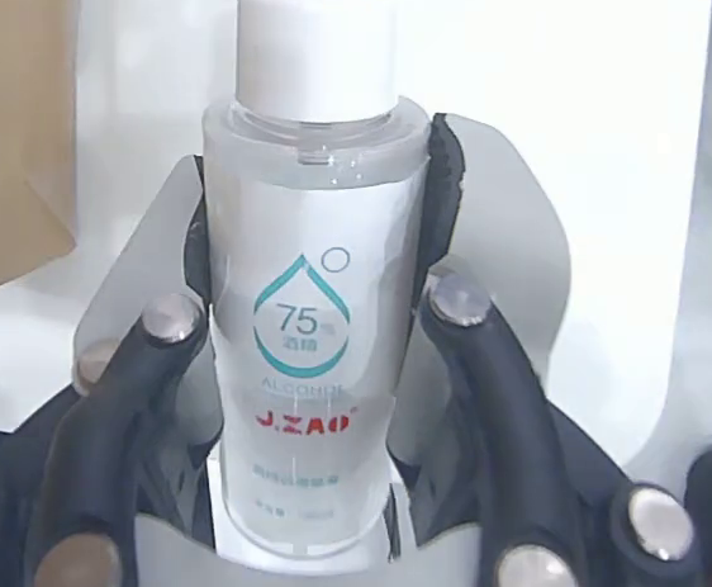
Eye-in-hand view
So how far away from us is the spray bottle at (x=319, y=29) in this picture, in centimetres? Around 8.5 cm.
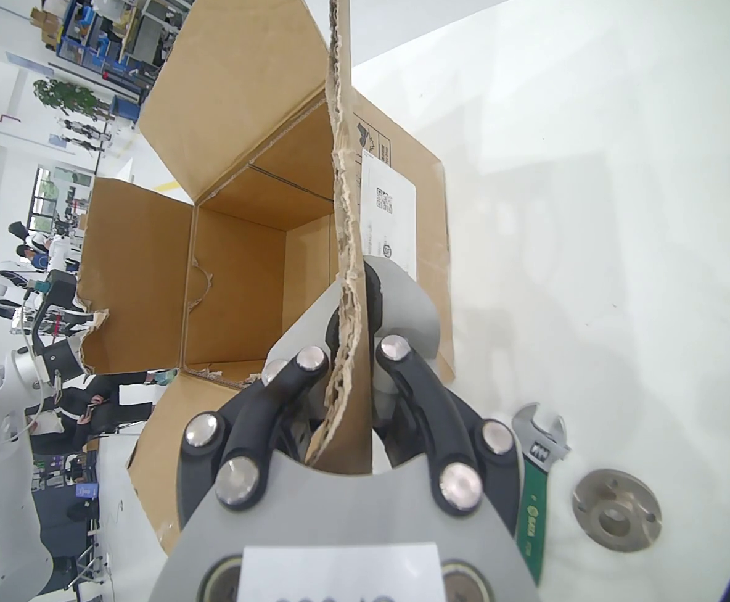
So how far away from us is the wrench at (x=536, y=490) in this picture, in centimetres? Around 23.8 cm.
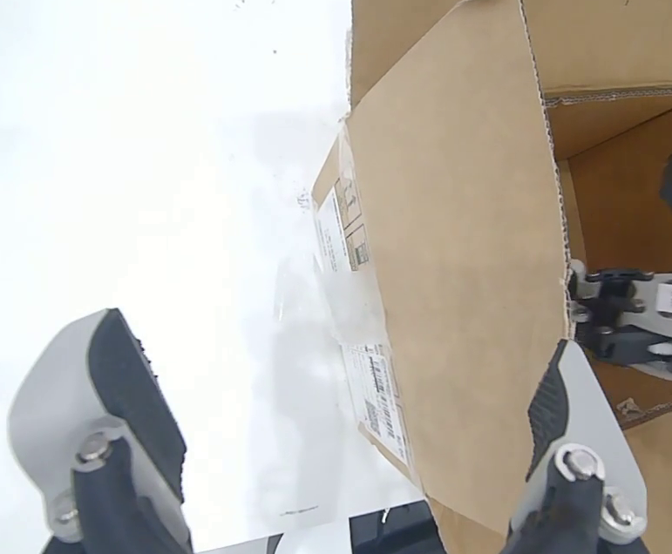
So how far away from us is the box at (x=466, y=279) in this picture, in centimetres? Around 15.8 cm.
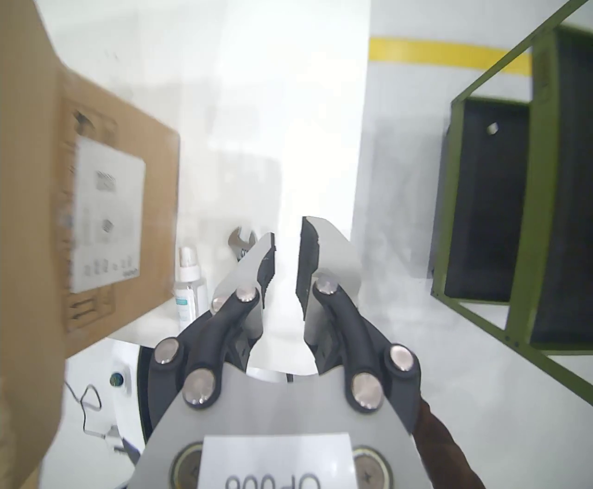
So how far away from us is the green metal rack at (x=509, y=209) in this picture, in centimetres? Around 67.2 cm.
